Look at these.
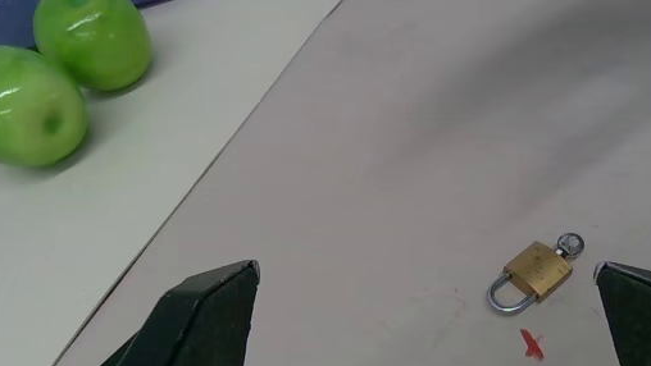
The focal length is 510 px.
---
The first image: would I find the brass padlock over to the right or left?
right
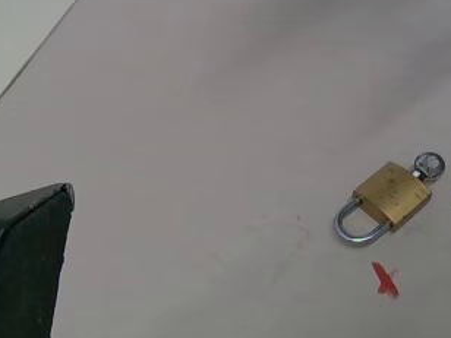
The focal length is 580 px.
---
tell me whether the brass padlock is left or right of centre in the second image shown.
right
